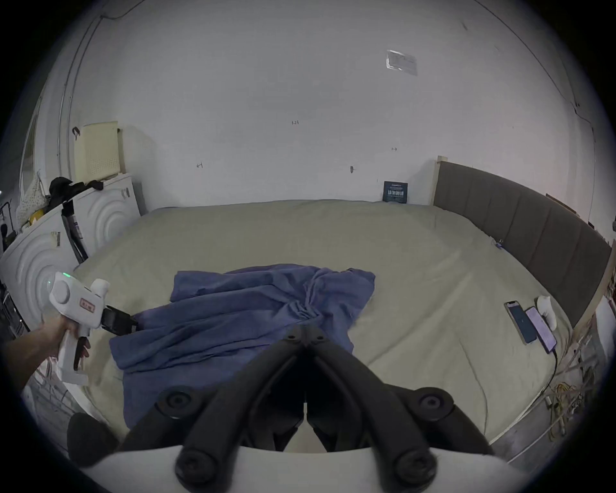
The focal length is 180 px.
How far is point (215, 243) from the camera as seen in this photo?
57.1 centimetres

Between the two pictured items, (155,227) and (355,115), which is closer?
(155,227)

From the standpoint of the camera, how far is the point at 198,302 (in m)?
0.306

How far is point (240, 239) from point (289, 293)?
336 millimetres

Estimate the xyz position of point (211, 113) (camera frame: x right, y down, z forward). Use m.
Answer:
(-0.590, -0.816, 0.827)

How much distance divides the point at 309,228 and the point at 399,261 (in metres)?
0.331

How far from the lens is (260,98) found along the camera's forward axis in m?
0.804

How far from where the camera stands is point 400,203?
1101 millimetres

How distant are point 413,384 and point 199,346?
35.1cm

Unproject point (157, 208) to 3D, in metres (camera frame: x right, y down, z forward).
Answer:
(-1.113, -0.279, 1.040)

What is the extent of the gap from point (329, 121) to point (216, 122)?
2.253ft

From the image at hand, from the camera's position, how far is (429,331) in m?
0.277

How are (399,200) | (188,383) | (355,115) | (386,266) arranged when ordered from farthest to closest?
(399,200), (355,115), (386,266), (188,383)

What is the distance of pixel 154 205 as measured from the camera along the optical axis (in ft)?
3.620

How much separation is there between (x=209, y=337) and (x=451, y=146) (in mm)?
1570

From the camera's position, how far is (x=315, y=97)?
2.657 ft

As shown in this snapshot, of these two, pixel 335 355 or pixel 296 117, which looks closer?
pixel 335 355

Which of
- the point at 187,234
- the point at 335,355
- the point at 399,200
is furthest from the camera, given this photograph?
the point at 399,200

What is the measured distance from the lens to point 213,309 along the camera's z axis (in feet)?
0.994

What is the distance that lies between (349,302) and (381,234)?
368 millimetres

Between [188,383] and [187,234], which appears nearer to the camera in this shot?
[188,383]

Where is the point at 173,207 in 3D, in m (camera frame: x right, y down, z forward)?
(-0.948, -0.272, 1.049)

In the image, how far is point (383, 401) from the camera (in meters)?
0.042
